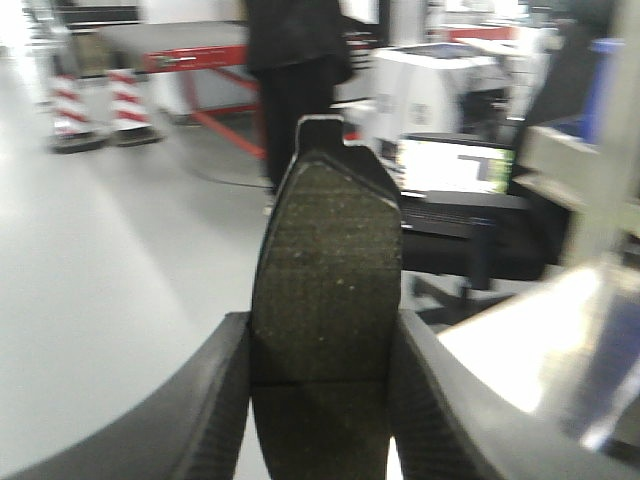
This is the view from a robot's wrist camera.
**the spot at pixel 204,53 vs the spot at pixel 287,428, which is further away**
The more distant is the spot at pixel 204,53.

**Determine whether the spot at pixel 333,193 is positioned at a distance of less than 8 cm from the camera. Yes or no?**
no

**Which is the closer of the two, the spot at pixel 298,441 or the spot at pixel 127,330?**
The spot at pixel 298,441, I think.

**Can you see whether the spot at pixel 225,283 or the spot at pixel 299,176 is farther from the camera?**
The spot at pixel 225,283, I'd say.

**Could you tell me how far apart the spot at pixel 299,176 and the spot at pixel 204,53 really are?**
~262.5 cm

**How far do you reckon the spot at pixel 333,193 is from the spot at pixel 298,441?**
Estimated: 5.8 cm.

